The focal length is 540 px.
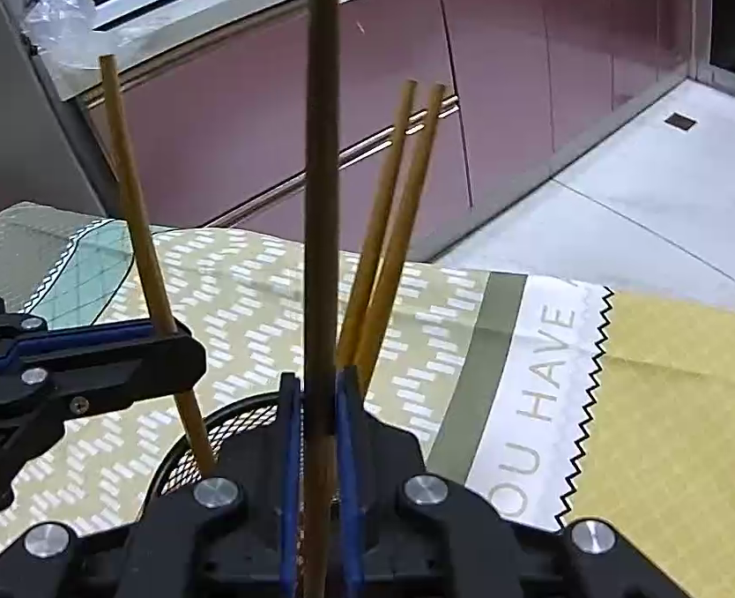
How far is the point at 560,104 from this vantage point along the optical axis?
1405mm

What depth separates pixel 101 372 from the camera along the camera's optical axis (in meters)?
0.134

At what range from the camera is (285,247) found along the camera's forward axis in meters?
0.377

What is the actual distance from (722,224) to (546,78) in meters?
0.658

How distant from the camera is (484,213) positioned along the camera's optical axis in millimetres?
1440

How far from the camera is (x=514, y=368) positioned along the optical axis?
0.934 ft

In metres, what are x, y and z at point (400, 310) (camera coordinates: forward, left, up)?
(0.325, -0.020, -0.007)

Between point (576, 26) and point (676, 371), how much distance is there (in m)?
1.367

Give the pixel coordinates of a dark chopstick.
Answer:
[322,174]

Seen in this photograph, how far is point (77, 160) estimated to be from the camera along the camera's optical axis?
0.680 metres

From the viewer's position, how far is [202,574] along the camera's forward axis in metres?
0.067

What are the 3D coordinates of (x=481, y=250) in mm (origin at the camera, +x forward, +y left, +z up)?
(1422, -306, 127)

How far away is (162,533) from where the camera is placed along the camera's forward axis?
69 mm

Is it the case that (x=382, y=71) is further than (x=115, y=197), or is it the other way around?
(x=382, y=71)

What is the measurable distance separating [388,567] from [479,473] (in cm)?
19.0

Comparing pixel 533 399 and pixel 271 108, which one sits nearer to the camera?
pixel 533 399

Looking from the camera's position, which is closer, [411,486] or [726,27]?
[411,486]

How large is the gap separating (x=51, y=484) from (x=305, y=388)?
0.879ft
